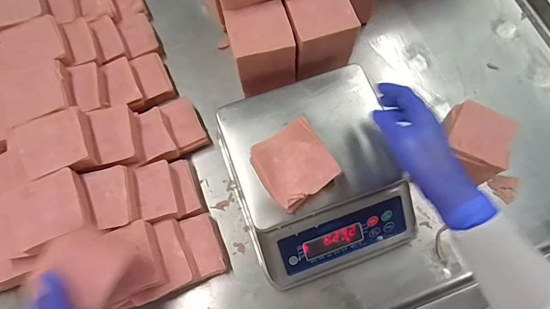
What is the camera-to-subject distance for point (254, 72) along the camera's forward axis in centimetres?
53.9

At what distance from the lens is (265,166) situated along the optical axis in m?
0.437

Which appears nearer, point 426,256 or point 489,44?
point 426,256

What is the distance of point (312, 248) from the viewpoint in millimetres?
506

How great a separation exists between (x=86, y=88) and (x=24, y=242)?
0.821 feet

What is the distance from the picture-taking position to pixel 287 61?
542 millimetres

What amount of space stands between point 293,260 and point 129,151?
28.6 centimetres

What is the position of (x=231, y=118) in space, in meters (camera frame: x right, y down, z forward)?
(-0.061, -0.050, 0.508)

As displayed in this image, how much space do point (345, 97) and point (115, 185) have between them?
0.352m

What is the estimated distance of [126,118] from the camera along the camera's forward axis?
55.5 cm

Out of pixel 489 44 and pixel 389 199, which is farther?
pixel 489 44

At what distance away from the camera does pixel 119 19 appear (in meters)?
0.692

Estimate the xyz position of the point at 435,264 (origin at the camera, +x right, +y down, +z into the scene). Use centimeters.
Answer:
(24.4, 16.6, 54.9)

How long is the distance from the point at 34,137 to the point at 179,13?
375mm

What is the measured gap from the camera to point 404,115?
0.402 meters

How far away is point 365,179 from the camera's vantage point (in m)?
0.480

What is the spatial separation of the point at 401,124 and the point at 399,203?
0.536 ft

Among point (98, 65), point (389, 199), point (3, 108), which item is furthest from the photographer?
point (98, 65)

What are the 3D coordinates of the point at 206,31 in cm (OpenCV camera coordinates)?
(-13.7, -24.5, 72.2)

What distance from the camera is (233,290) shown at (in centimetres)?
54.4

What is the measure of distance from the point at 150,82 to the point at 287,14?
279 millimetres

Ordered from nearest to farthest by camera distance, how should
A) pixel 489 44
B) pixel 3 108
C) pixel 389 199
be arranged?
pixel 389 199 → pixel 3 108 → pixel 489 44

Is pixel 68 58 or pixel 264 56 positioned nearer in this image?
pixel 264 56
